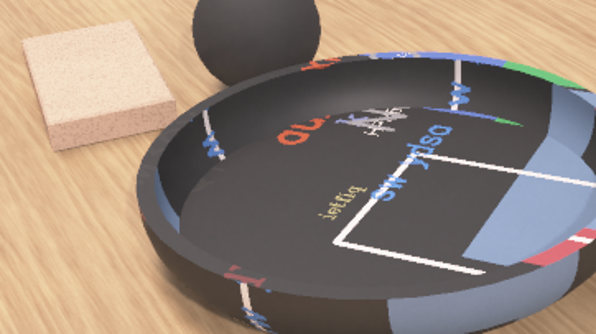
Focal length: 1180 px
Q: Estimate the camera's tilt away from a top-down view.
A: about 61°
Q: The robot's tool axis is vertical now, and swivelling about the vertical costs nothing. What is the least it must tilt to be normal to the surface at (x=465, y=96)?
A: about 66°
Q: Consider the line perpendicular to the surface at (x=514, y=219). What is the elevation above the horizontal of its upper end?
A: about 90°
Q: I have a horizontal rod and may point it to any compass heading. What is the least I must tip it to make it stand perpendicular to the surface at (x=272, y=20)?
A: about 27°
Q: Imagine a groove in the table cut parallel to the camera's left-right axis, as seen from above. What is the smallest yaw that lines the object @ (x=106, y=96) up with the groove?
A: about 72°
